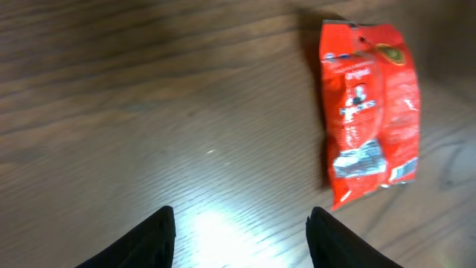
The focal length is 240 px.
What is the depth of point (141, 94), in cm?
18.9
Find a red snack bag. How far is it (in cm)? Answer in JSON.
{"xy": [370, 91], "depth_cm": 19.4}
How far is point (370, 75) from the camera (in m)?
0.192
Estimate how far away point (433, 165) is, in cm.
27.4
